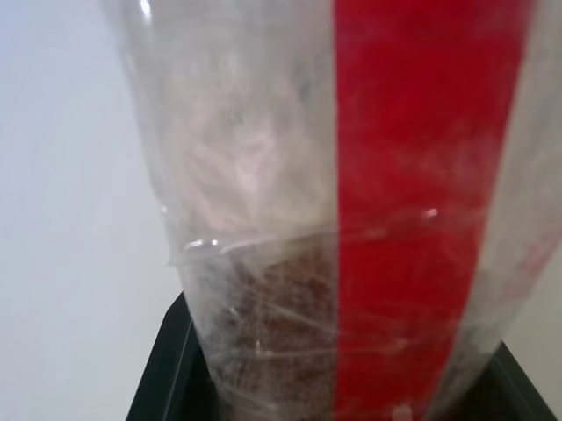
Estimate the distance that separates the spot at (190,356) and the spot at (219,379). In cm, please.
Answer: 1.2 cm.
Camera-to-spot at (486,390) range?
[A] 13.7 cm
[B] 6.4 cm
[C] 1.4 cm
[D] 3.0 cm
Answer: [B] 6.4 cm
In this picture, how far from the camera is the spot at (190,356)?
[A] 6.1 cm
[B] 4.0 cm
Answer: [A] 6.1 cm
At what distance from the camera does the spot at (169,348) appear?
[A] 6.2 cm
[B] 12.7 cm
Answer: [A] 6.2 cm
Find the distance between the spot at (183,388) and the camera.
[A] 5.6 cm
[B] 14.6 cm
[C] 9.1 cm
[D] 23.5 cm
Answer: [A] 5.6 cm
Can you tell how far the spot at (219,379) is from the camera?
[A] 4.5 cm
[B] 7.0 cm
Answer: [B] 7.0 cm
